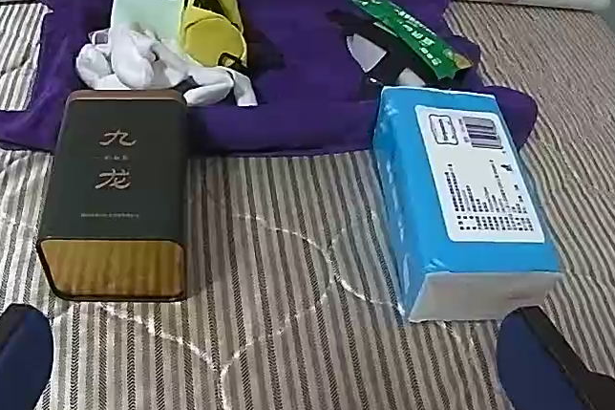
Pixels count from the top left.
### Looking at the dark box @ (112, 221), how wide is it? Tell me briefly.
I'd say 78 mm.

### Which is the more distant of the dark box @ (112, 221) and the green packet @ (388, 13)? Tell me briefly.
the green packet

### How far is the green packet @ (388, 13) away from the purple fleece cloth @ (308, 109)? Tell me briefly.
About 144 mm.

